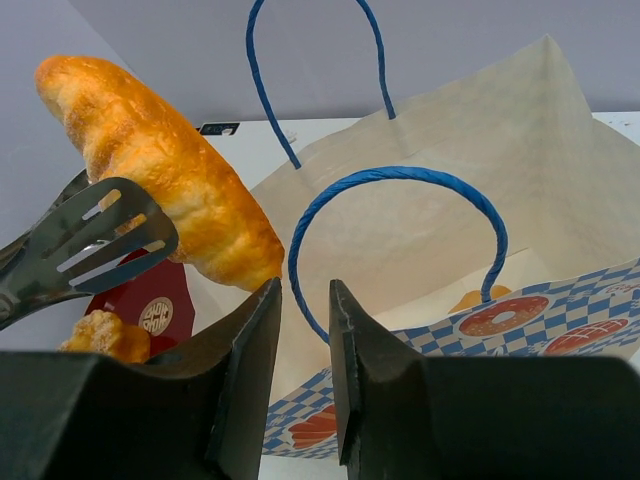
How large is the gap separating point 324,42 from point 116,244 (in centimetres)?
52.2

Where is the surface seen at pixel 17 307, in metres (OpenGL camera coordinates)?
(-0.136, -0.028, -0.174)

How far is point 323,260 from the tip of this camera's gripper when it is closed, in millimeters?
196

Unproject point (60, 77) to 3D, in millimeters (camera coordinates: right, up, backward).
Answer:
(-109, 71, -163)

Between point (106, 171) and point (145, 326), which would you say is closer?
point (106, 171)

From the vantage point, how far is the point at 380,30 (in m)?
0.53

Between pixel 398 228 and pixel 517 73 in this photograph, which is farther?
pixel 398 228

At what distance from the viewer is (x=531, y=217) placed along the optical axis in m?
0.40

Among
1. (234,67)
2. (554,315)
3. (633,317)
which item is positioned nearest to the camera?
(554,315)

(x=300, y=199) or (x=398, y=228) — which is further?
(x=398, y=228)

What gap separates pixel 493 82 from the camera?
0.27 m

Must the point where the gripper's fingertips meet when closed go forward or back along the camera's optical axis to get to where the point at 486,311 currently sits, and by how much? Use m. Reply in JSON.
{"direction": "forward", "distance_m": 0.039}

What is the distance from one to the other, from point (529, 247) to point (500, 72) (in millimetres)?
247

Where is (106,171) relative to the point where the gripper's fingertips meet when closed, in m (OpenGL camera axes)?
(-0.085, 0.048, -0.017)

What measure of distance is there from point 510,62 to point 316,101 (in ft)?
1.58

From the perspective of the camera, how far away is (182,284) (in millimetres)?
657

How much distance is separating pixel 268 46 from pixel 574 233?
20.69 inches

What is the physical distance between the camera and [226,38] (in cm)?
64.4

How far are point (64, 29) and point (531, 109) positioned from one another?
770 mm

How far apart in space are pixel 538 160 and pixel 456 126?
8.6cm

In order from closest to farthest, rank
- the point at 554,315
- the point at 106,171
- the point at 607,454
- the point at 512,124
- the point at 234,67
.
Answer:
the point at 607,454, the point at 106,171, the point at 554,315, the point at 512,124, the point at 234,67

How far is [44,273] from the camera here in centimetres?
17.0

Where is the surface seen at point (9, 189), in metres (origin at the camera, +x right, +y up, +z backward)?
(-0.509, 0.093, -0.634)

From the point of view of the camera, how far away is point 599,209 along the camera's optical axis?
0.27 m

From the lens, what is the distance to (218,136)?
84.4cm

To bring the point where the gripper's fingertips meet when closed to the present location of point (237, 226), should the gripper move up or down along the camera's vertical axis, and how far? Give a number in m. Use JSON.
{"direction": "up", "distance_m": 0.026}

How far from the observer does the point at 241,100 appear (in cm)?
77.8
